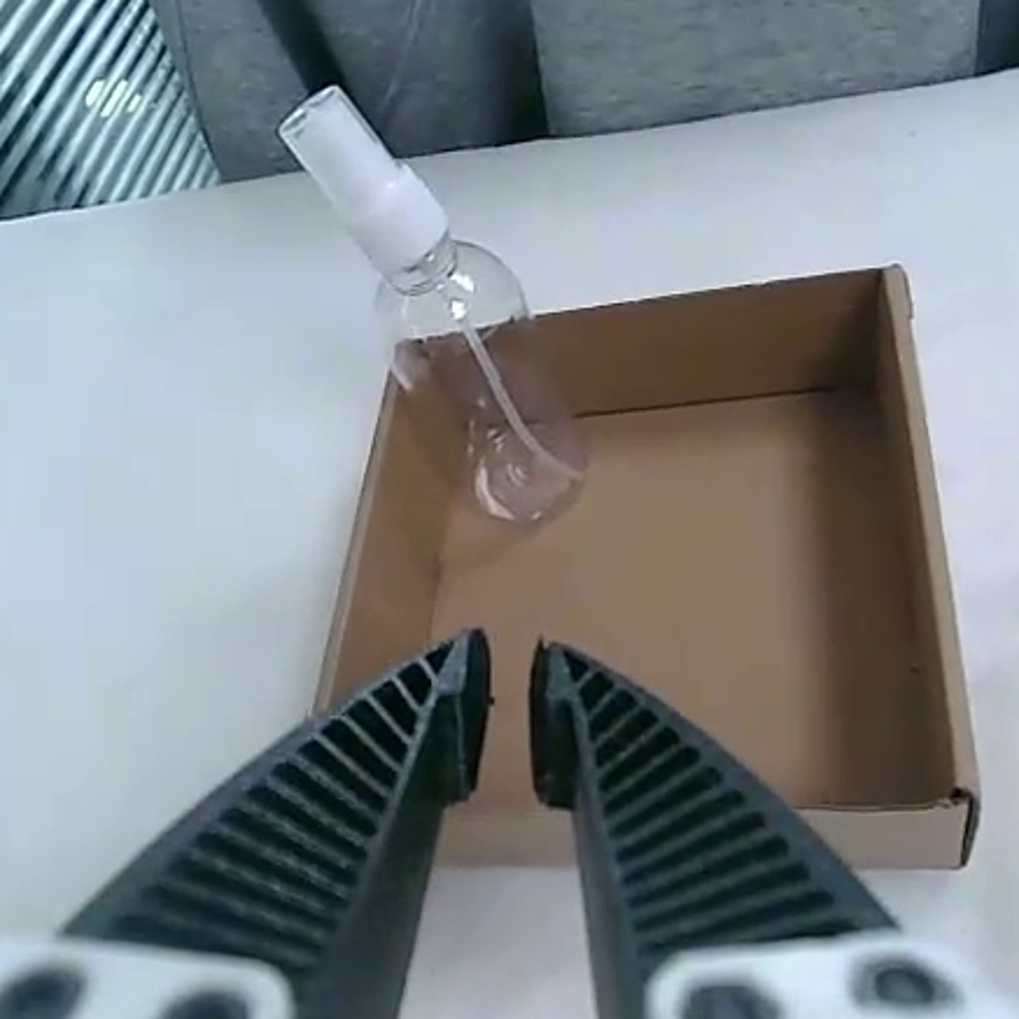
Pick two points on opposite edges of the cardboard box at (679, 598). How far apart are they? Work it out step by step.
Real size ≈ 16.4 cm
Opposite edges: (329, 645), (946, 563)
Apparent size = √((946 - 329)² + (645 - 563)²) = 622 px
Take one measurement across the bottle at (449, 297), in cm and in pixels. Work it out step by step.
Real size ≈ 4.0 cm
Opposite edges: (386, 328), (507, 269)
Apparent size = √((507 - 386)² + (328 - 269)²) = 135 px
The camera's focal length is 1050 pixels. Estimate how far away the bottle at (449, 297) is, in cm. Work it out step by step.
Depth = focal length · real size / apparent size = 1050 · 4.0 / 135 = 31.1 cm
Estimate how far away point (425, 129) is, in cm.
55.2
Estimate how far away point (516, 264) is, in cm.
45.1
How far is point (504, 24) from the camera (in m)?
0.51
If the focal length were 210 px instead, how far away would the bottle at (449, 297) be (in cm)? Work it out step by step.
Depth = focal length · real size / apparent size = 210 · 4.0 / 135 = 6.2 cm
